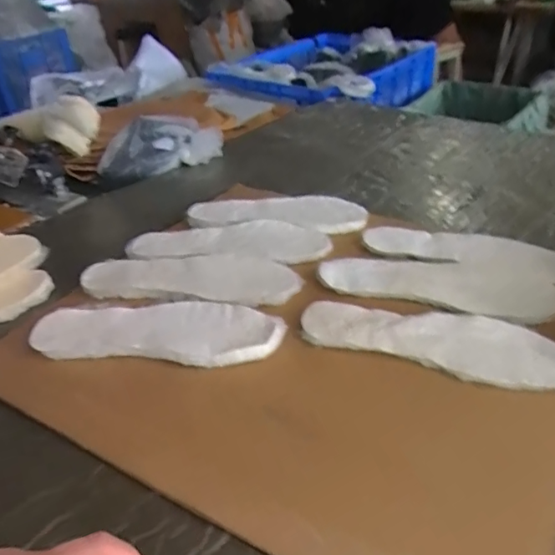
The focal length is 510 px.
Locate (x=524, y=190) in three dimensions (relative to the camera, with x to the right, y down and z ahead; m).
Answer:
(0.420, -0.147, 0.873)

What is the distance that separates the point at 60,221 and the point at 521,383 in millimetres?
731

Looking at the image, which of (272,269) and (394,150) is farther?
(394,150)

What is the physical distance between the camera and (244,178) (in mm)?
987

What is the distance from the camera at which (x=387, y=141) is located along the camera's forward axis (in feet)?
3.52

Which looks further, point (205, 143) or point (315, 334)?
point (205, 143)

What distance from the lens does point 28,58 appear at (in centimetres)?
246.1

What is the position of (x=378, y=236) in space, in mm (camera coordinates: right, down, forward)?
(144, -59, 736)

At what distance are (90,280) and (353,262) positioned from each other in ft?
1.14

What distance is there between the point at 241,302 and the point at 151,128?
1.601 feet

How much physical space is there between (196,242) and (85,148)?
358 mm

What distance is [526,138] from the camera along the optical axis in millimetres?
1028

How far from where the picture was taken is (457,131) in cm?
108.1

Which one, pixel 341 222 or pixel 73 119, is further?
pixel 73 119

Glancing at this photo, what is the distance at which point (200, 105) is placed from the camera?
1255 millimetres

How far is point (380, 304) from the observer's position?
63.7cm

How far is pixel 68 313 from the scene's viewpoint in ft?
2.03

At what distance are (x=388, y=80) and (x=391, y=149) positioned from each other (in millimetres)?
597

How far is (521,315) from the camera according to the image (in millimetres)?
585

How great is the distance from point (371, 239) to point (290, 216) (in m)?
0.15

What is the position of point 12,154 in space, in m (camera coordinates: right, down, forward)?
(-0.470, -0.218, 0.908)

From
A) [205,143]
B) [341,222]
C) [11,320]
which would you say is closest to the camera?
[11,320]

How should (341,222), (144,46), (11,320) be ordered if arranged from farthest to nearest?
(144,46) → (341,222) → (11,320)
